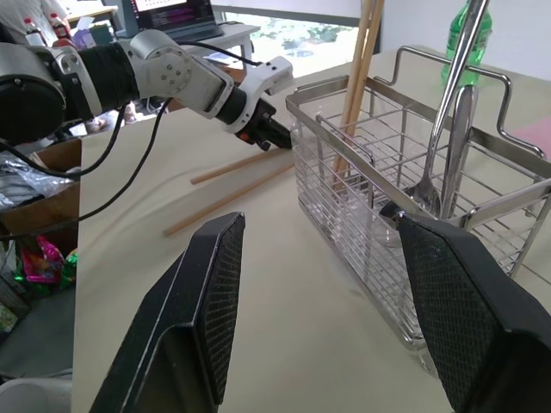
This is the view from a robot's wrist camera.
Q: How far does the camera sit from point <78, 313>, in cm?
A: Maybe 32.7 cm.
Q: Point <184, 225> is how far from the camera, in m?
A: Around 0.403 m.
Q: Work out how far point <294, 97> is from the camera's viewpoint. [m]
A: The camera is 0.309 m from point <294, 97>.
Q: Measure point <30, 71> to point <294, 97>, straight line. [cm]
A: Roughly 21.4 cm.
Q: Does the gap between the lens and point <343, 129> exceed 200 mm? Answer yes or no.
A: yes
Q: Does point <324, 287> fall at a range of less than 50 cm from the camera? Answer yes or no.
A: yes
